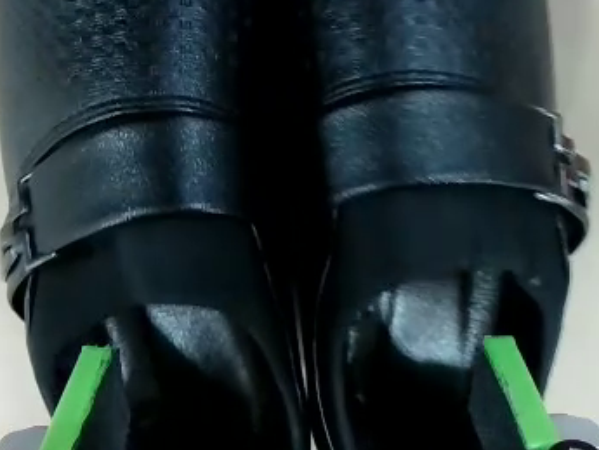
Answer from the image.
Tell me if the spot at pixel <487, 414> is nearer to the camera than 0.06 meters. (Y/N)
N
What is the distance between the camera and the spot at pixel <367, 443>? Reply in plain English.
Somewhere near 0.150 meters.
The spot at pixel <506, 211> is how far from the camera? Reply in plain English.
Estimated at 0.129 meters.
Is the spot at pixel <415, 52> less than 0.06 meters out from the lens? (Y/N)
N
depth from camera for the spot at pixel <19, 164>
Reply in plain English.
Estimated at 0.147 meters.
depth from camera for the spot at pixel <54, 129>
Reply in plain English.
That's 0.137 meters.
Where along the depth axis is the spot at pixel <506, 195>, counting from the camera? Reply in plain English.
Roughly 0.129 meters.
